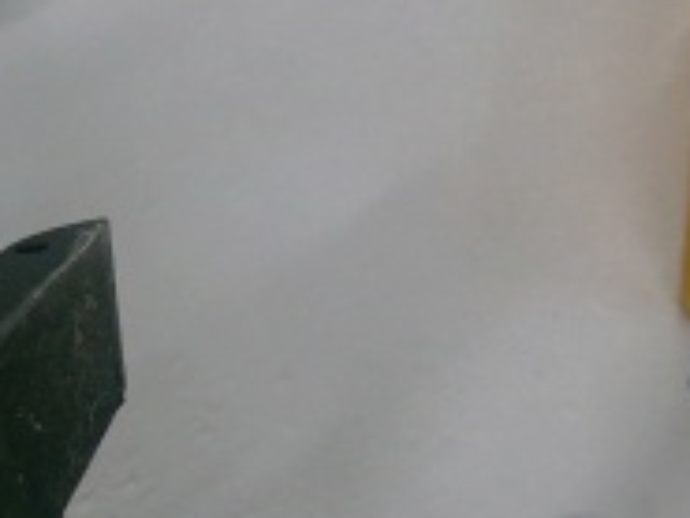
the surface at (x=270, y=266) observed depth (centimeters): 18.2
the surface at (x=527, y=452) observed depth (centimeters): 17.2
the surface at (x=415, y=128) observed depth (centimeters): 20.2
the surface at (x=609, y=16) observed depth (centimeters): 22.5
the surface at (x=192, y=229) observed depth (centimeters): 18.4
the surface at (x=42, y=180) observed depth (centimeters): 18.4
